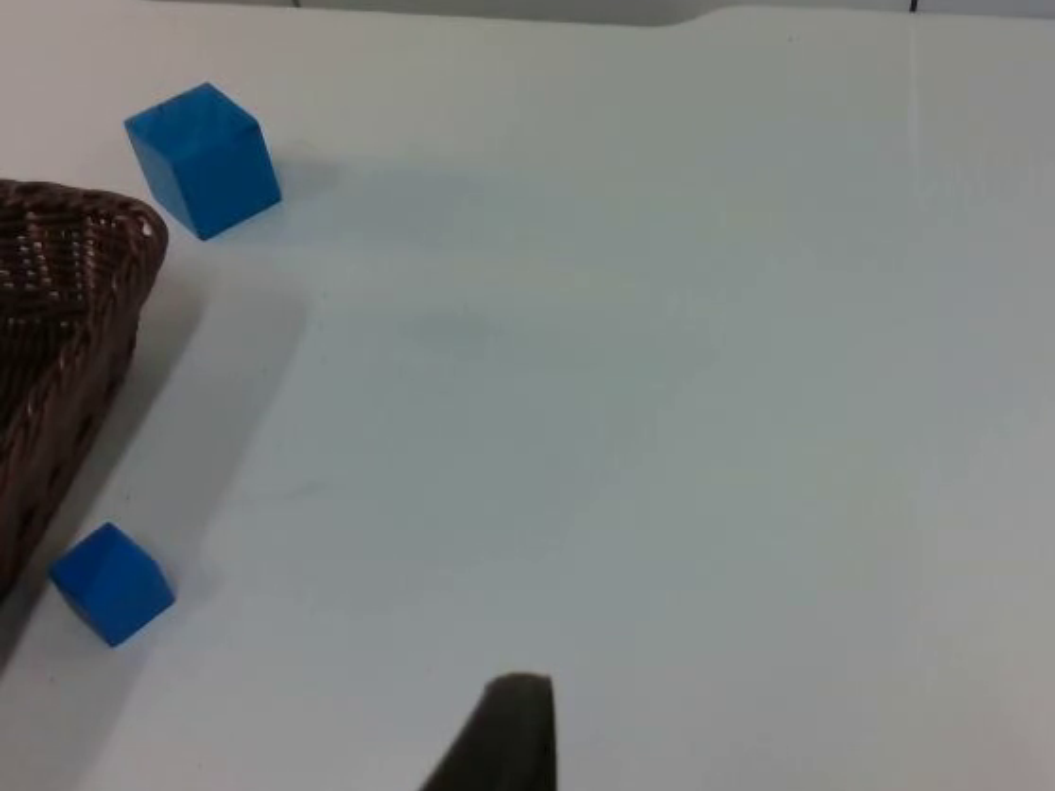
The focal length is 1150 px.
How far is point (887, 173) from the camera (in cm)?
63.2
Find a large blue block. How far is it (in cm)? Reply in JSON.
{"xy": [201, 161], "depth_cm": 57.3}
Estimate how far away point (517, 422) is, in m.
0.516
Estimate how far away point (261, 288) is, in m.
0.575
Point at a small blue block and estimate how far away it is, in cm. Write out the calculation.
Position in the image: (112, 585)
Edges: (80, 542), (144, 624)
Apparent size = sqrt((144 - 80)**2 + (624 - 542)**2) = 104 px
Real size ~ 3.9 cm
Depth = focal length * real size / apparent size = 1150 * 3.9 / 104 = 43.1 cm
